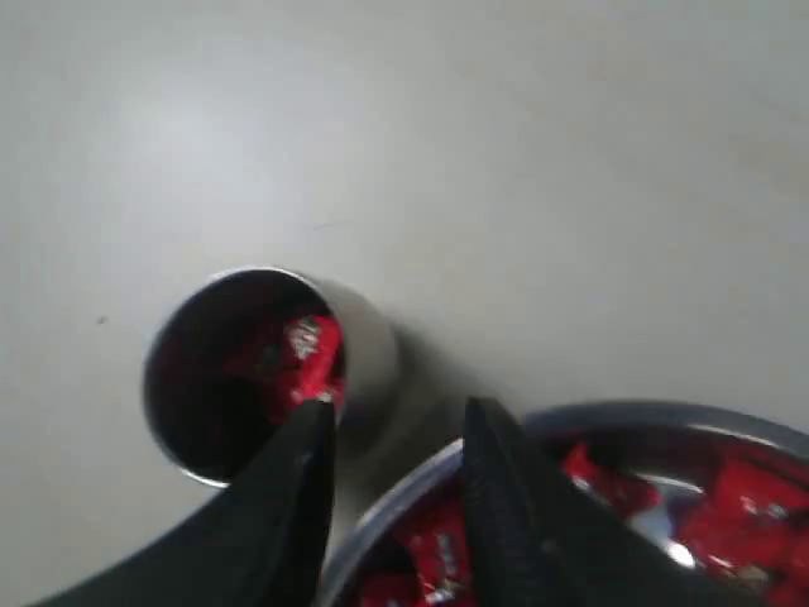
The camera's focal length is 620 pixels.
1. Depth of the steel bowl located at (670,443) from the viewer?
Around 0.201 m.
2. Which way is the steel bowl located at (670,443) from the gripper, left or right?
Right.
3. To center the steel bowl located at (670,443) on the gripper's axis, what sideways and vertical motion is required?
0.087 m to the right, 0.048 m down.
